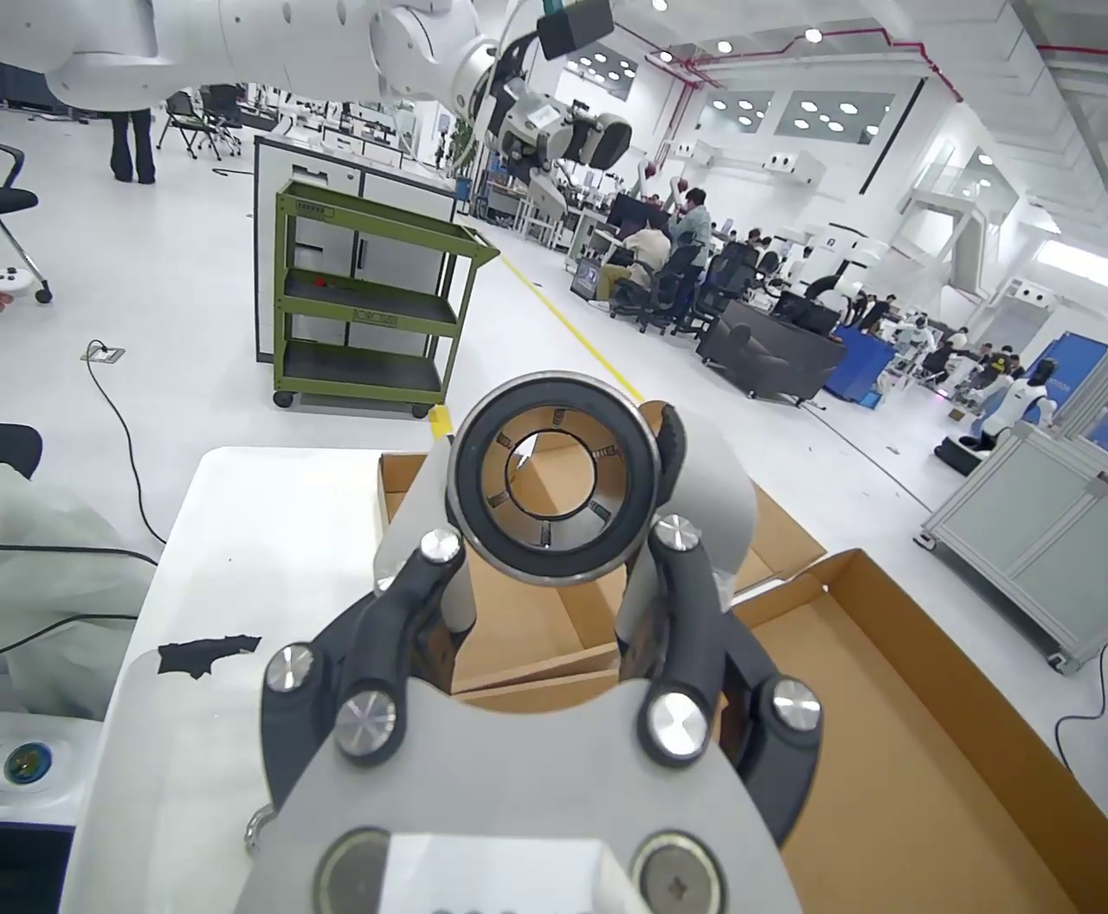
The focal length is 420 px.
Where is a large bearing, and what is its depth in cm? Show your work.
Location: (556, 537)
Edges: (535, 582), (571, 373)
Apparent size = sqrt((571 - 535)^2 + (582 - 373)^2) = 212 px
Real size: about 5.3 cm
Distance = focal length * real size / apparent size = 420 * 5.3 / 212 = 10.5 cm
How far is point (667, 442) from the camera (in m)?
0.11
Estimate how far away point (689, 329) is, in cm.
393.5
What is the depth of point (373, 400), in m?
1.73
